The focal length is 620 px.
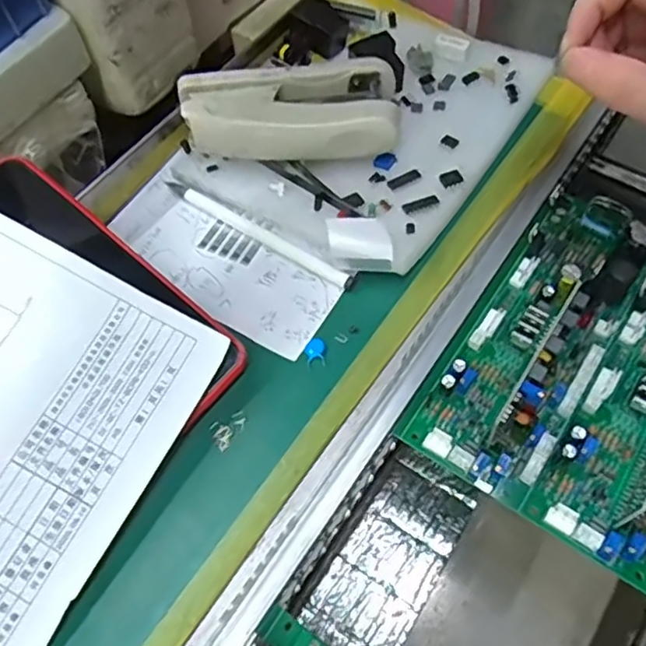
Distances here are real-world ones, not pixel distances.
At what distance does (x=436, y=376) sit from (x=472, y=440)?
0.114 ft

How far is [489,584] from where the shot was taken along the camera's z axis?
35.9 cm

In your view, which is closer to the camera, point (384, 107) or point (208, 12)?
point (384, 107)

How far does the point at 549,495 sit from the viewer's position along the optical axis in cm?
27.4

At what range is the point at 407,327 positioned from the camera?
297 millimetres

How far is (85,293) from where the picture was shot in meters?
0.287

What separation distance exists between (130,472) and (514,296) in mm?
208

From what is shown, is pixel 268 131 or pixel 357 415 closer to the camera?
pixel 357 415

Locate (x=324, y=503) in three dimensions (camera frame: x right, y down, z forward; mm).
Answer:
(1, 80, 273)

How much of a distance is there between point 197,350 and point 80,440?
6.3 cm

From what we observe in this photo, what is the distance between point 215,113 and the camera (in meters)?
0.324

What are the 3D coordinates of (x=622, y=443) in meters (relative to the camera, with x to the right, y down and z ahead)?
(0.137, 0.055, 0.282)

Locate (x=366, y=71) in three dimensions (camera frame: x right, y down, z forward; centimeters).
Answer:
(2.4, -13.7, 33.8)

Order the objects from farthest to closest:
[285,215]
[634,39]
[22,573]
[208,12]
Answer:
1. [208,12]
2. [285,215]
3. [634,39]
4. [22,573]

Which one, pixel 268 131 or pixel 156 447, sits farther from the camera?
pixel 268 131

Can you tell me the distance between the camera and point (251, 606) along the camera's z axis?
24.9 centimetres

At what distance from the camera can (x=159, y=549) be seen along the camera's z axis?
25.7 cm

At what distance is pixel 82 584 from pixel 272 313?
0.486 ft

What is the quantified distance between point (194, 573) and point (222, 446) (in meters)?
0.054

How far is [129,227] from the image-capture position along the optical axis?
1.151 ft

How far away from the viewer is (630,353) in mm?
305

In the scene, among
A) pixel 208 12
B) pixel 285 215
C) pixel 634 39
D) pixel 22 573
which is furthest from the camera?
pixel 208 12
